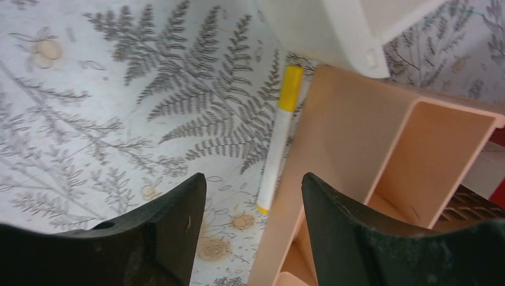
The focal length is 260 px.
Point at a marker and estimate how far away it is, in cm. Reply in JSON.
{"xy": [293, 75], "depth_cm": 17.6}
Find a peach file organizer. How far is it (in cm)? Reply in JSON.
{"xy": [390, 140], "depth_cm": 11.9}
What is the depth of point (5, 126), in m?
0.147
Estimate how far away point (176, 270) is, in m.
0.094
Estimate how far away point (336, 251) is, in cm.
8.7
